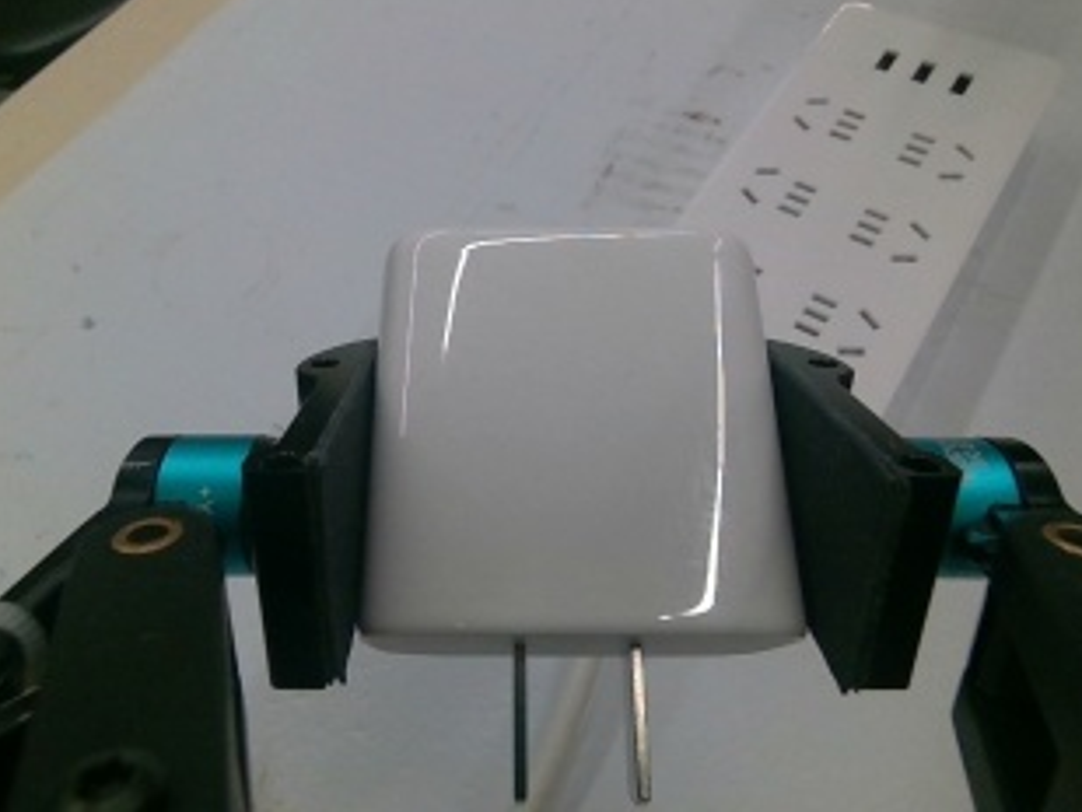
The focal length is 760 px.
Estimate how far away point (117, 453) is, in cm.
27.2
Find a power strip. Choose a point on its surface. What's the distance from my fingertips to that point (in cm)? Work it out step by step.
Where the fingertips would meet: pixel (562, 442), depth ≈ 11.4 cm
Power strip: pixel (856, 183), depth ≈ 26.8 cm
Ahead = object depth - fingertip depth = 26.8 - 11.4 = 15.4 cm
Right of the fingertips ≈ 11.7 cm
Down from the fingertips ≈ -8.1 cm
Total distance = √(ahead² + right² + down²) = √(15.4² + 11.7² + (-8.1)²) = 21.0 cm
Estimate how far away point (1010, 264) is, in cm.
28.0
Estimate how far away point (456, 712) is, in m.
0.215
